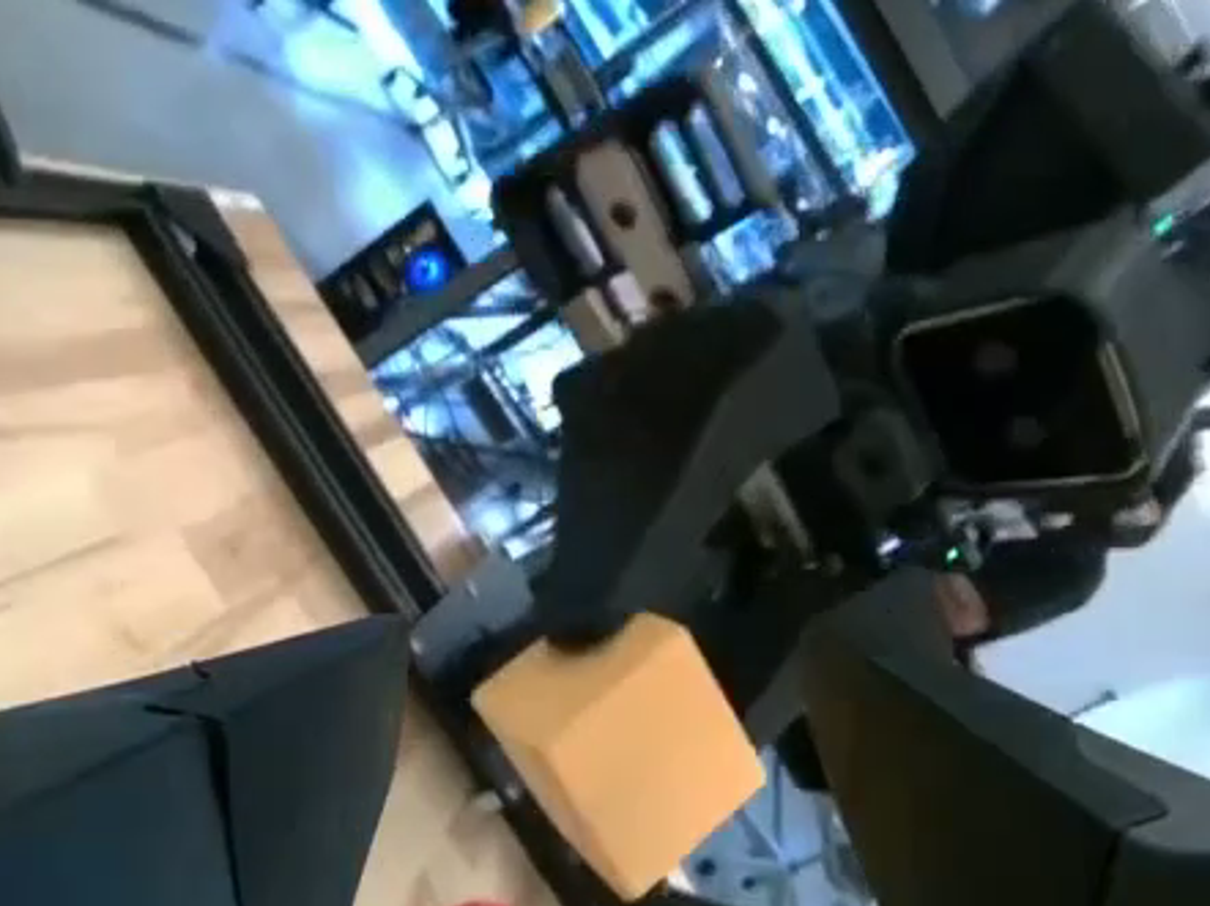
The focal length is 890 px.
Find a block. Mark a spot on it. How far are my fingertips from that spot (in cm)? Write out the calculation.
Where the fingertips would meet: at (605, 656), depth ≈ 11.0 cm
Block: at (609, 715), depth ≈ 13.4 cm
Forward = object depth - fingertip depth = 13.4 - 11.0 = 2.4 cm
Right of the fingertips ≈ 0.3 cm
Down from the fingertips ≈ 1.3 cm
Total distance = sqrt(forward^2 + right^2 + down^2) = sqrt(2.4^2 + 0.3^2 + 1.3^2) = 2.7 cm
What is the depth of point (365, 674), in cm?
9.1
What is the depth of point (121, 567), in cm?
40.2
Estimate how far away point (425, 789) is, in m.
0.510
